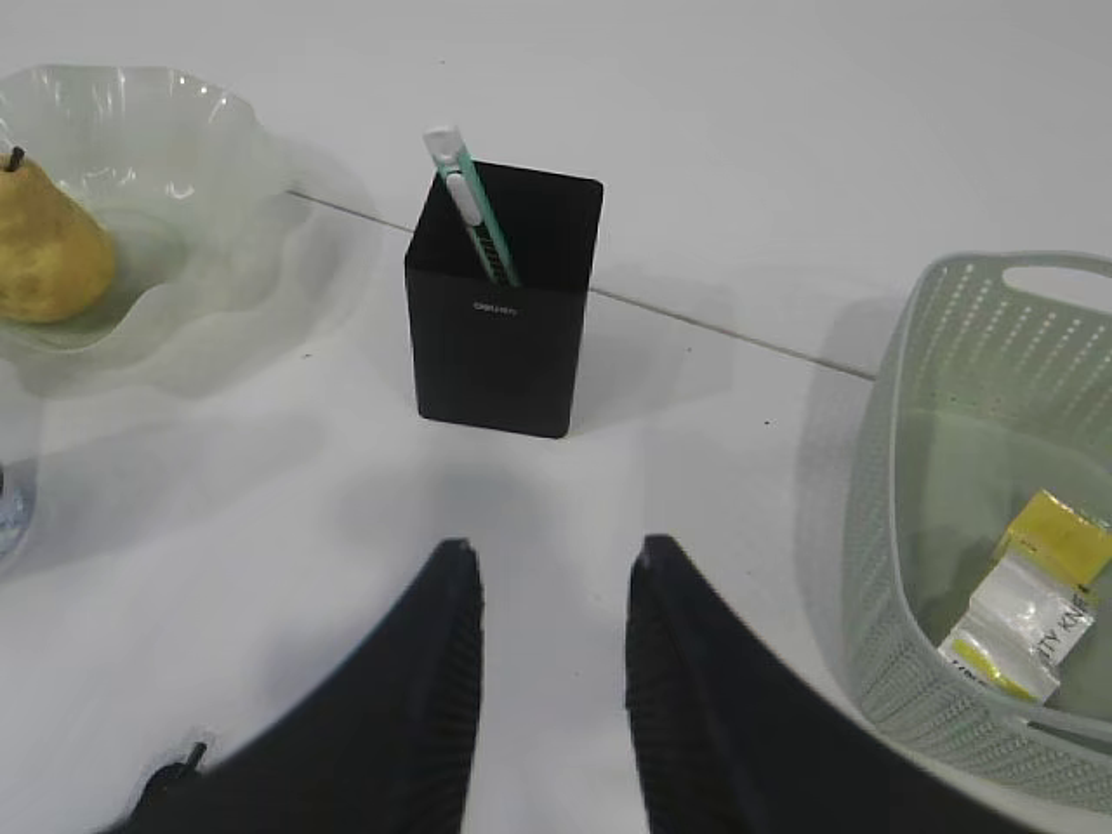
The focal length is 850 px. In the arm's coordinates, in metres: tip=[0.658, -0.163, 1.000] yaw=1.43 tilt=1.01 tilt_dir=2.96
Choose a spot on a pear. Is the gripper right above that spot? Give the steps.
Pear: at (49, 245)
Where the gripper would land: (508, 802)
Gap right in the image ≈ -0.220 m
Gap up in the image ≈ 0.240 m
Image right, in the arm's axes = (cos(yaw), sin(yaw)) = (cos(1.43), sin(1.43)) = (0.140, 0.990)
Image up, in the arm's axes = (-sin(yaw), cos(yaw)) = (-0.990, 0.140)
Move = gap right × image right + gap up × image up = -0.220 × (0.140, 0.990) + 0.240 × (-0.990, 0.140) = (-0.268, -0.184) m
New position = tip + move = (0.658, -0.163) + (-0.268, -0.184) = (0.390, -0.347) m
Length of the move = √((-0.268)² + (-0.184)²) = 0.325 m
Lined up (within 0.02 m)? 0.325 ≥ 0.02, so no
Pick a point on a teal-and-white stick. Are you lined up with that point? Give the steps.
Teal-and-white stick: at (473, 218)
Where the gripper would land: (508, 802)
Gap right in the image ≈ -0.020 m
Gap up in the image ≈ 0.234 m
Image right, in the arm's axes = (cos(yaw), sin(yaw)) = (cos(1.43), sin(1.43)) = (0.140, 0.990)
Image up, in the arm's axes = (-sin(yaw), cos(yaw)) = (-0.990, 0.140)
Move = gap right × image right + gap up × image up = -0.020 × (0.140, 0.990) + 0.234 × (-0.990, 0.140) = (-0.234, 0.013) m
New position = tip + move = (0.658, -0.163) + (-0.234, 0.013) = (0.424, -0.150) m
Length of the move = √((-0.234)² + 0.013²) = 0.234 m
Lined up (within 0.02 m)? 0.234 ≥ 0.02, so no
